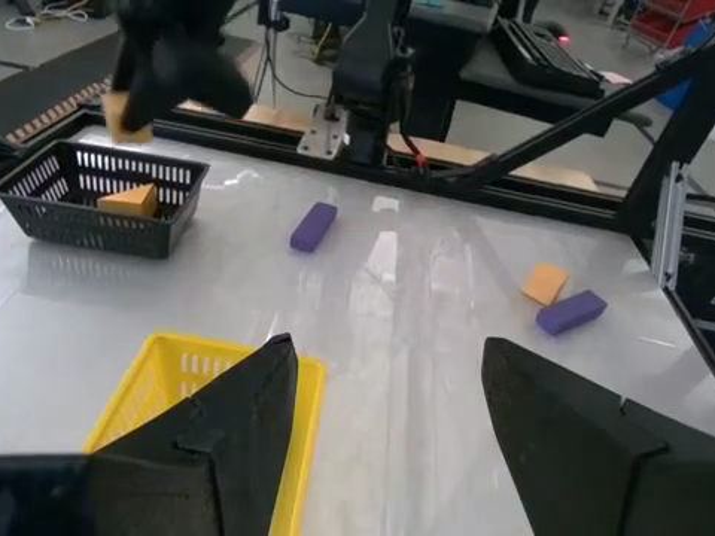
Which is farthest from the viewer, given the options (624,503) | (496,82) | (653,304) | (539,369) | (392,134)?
(496,82)

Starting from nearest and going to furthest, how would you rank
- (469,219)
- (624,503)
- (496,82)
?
1. (624,503)
2. (469,219)
3. (496,82)

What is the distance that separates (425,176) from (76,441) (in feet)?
1.68

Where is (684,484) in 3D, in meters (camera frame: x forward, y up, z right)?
(0.052, -0.024, 0.035)

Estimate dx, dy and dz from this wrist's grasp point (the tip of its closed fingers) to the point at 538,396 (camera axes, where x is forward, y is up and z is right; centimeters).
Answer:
(-2.8, -0.2, 2.2)

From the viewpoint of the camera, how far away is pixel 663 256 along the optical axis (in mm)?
601

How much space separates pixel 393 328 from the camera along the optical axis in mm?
457

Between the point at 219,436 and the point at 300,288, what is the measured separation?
1.375ft

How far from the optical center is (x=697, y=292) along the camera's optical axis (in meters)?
0.71

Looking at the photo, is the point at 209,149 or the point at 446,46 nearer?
the point at 209,149

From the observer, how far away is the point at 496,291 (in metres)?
0.53

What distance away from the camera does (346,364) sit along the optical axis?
0.41 metres

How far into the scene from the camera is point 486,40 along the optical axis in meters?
1.24

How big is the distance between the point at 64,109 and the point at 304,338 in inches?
120.08

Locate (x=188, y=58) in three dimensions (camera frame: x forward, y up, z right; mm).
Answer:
(289, 127, -102)

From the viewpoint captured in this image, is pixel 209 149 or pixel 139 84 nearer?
pixel 139 84

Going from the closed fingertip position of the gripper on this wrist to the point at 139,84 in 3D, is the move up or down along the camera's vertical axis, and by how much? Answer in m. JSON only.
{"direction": "up", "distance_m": 0.150}

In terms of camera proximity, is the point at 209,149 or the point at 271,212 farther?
the point at 209,149

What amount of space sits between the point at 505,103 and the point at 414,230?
1.859 feet

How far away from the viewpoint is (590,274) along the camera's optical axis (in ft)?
1.92

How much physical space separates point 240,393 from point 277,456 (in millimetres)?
20

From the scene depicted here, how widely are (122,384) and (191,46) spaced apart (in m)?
0.21

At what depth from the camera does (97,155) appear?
0.52 meters

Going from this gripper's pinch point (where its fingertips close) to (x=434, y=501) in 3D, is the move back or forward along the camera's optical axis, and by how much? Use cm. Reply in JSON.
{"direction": "forward", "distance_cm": 21.8}

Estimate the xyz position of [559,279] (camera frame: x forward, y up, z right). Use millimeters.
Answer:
(511, -12, 213)

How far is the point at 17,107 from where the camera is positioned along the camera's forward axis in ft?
8.87

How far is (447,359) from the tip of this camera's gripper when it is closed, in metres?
0.34
